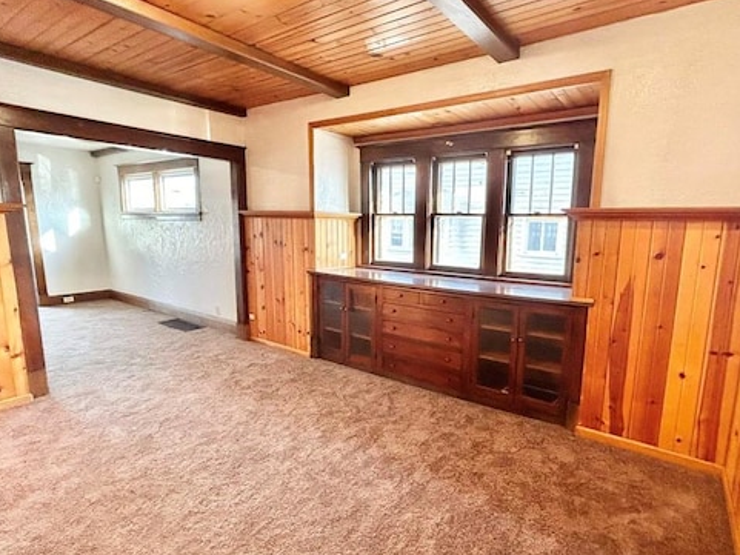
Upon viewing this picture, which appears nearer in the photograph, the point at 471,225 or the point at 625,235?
the point at 625,235

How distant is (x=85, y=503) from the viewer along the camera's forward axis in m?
2.02

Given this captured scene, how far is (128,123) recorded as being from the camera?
3.79m

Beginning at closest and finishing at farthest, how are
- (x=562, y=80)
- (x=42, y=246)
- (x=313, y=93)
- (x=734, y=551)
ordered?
(x=734, y=551)
(x=562, y=80)
(x=313, y=93)
(x=42, y=246)

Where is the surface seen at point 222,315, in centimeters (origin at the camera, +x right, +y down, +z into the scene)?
(-181, 49, 515)

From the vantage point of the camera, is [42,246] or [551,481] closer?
[551,481]

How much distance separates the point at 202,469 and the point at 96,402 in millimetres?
1453

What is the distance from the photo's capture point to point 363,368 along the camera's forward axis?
3.71 meters

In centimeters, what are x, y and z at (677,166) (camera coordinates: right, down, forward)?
(177, -64, 212)

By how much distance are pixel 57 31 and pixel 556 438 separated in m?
4.21

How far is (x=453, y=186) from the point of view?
376cm

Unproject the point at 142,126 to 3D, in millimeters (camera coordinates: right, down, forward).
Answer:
(-2042, -1369, 3870)

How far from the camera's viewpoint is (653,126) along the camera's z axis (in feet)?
7.15

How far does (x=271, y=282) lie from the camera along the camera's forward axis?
4.46m

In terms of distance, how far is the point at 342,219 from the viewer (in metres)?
4.26

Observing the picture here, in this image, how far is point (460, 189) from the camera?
12.2 ft

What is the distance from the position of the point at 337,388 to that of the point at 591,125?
2898mm

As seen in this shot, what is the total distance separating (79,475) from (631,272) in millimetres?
3307

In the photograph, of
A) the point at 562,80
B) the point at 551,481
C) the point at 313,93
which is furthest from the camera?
the point at 313,93

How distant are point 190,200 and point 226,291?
4.62 feet

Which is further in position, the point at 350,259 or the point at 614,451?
the point at 350,259

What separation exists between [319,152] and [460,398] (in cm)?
269

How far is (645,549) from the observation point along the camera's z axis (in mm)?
1539
